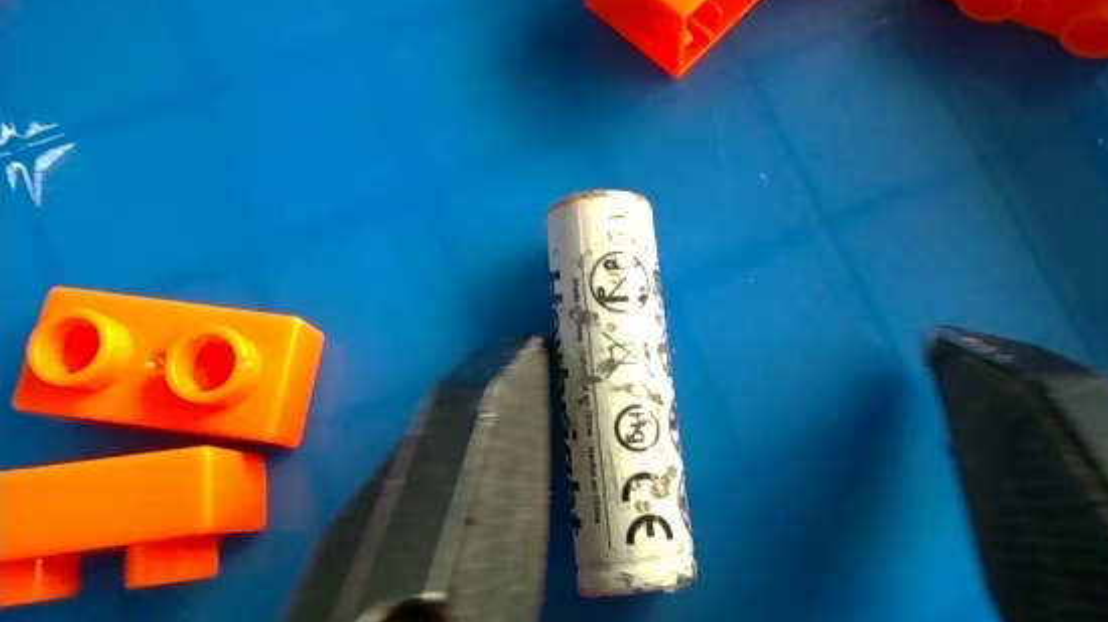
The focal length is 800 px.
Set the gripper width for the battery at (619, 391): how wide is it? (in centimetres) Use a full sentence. For the battery at (619, 391), the width is 1.4 centimetres.
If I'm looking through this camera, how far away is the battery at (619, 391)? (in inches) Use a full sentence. The battery at (619, 391) has a depth from the camera of 3.8 inches.
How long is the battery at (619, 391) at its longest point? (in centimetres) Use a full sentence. Along its longest axis, the battery at (619, 391) measures 4.9 centimetres.
